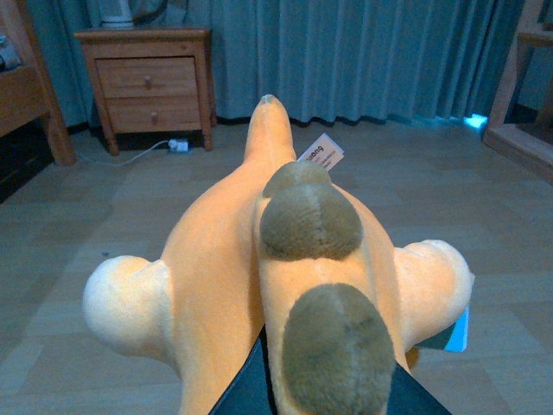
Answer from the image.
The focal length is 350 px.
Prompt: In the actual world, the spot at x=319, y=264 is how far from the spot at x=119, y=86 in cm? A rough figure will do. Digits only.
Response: 153

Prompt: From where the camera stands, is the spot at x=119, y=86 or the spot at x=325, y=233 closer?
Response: spot at x=325, y=233

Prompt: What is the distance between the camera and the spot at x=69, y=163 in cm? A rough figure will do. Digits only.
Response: 147

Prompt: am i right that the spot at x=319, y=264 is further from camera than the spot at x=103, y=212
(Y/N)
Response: N

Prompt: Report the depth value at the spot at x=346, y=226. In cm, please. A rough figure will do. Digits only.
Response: 7

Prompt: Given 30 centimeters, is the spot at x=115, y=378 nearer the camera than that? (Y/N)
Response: N

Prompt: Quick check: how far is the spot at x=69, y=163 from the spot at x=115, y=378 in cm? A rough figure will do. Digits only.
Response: 114

